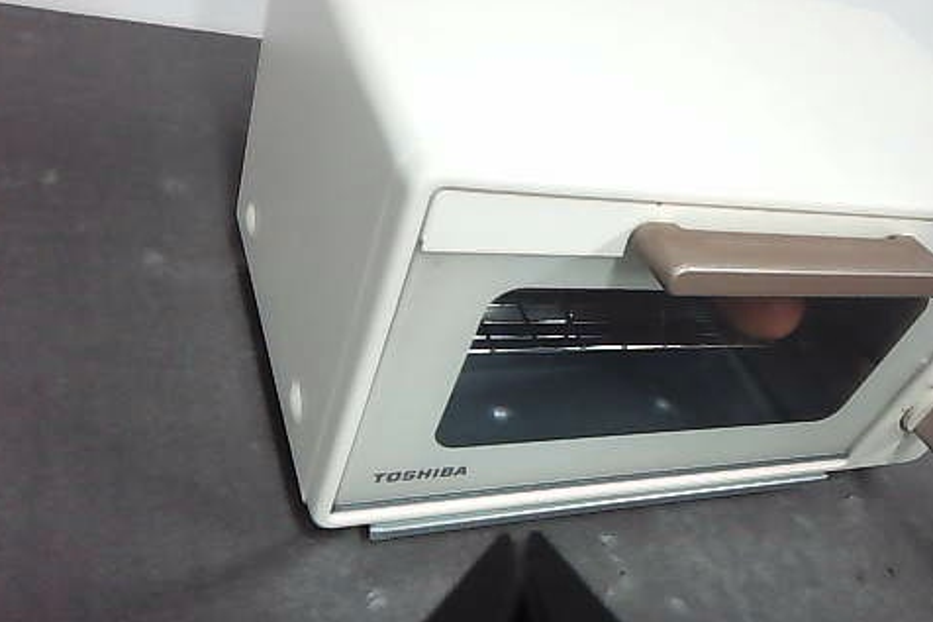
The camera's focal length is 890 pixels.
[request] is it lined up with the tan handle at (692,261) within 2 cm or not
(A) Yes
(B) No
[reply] (B)
